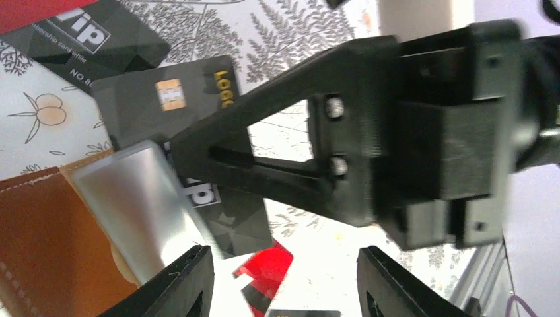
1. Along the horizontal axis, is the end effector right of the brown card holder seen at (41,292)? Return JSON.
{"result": true}
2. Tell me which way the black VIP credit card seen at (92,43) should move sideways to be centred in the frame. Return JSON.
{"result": "right"}
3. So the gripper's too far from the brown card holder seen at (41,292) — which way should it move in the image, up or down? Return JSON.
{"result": "down"}
